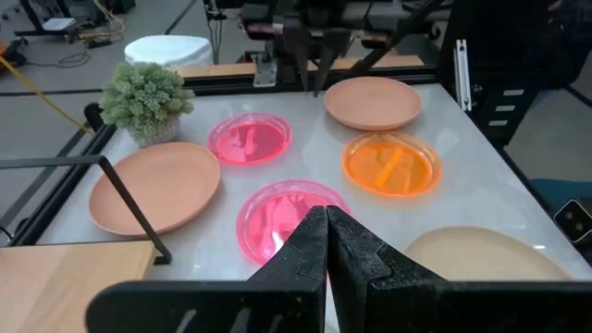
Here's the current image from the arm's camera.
Relative to the TCP, is the neon pink plate seen at (274, 209) off to the right? Return a boolean.
Answer:
False
State the lateral offset of the orange plate seen at (391, 163) with respect to the gripper tips. Measure in inches.
Answer:
Right 5.8 in.
Find the distance between the neon pink plate seen at (274, 209) and the camera. Measure in inches.
Answer:
17.6 in.
What's the remaining forward stroke to the orange plate seen at (391, 163) (inches)?
Answer:
15.1 in.
